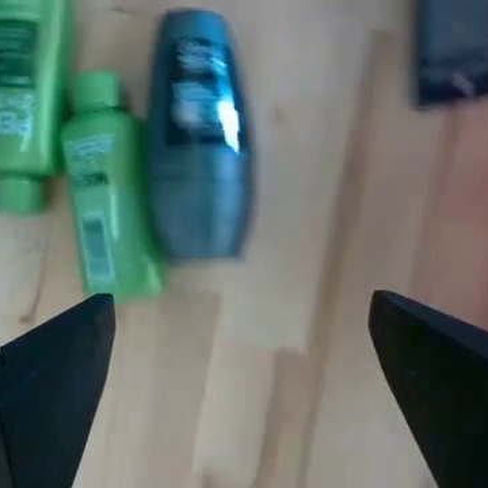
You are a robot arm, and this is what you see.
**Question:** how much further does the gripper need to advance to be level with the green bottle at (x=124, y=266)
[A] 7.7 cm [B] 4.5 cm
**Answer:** A

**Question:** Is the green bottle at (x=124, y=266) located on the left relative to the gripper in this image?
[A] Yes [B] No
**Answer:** A

